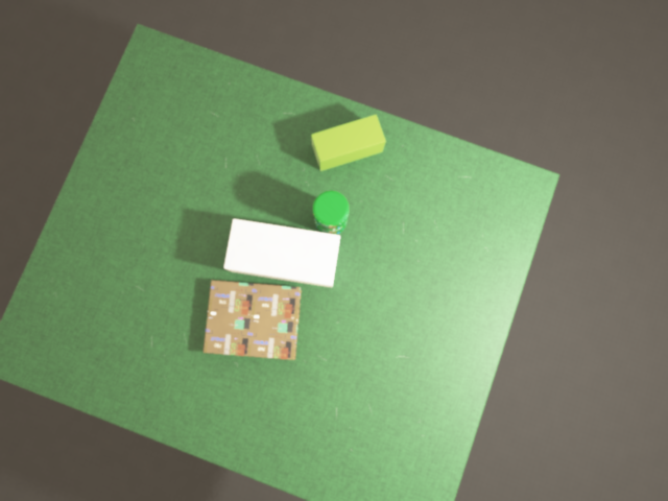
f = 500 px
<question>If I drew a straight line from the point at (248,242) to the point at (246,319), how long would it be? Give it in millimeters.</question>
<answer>about 155 millimeters</answer>
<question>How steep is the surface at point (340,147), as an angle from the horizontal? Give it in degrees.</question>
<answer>about 1°</answer>
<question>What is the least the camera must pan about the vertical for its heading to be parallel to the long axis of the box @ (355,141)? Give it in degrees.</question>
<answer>about 70°</answer>
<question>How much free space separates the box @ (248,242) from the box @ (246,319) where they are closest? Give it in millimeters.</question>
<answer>about 11 millimeters</answer>
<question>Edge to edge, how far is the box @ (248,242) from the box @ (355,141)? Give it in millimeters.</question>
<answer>about 142 millimeters</answer>
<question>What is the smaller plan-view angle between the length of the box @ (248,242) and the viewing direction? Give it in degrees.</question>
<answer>about 83°</answer>
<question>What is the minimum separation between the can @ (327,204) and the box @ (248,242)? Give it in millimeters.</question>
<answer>about 8 millimeters</answer>
